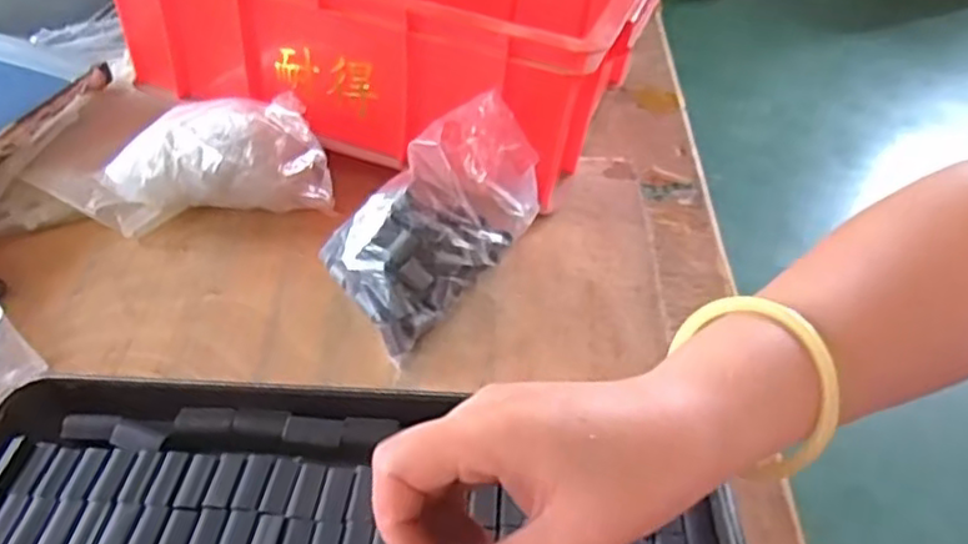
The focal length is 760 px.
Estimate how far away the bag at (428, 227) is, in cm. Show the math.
Edges: (522, 130), (352, 301)
Physical size: about 15.5 cm
Apparent size = sqrt((522 - 352)^2 + (301 - 130)^2) = 241 px
Distance = focal length * physical size / apparent size = 760 * 15.5 / 241 = 48.9 cm
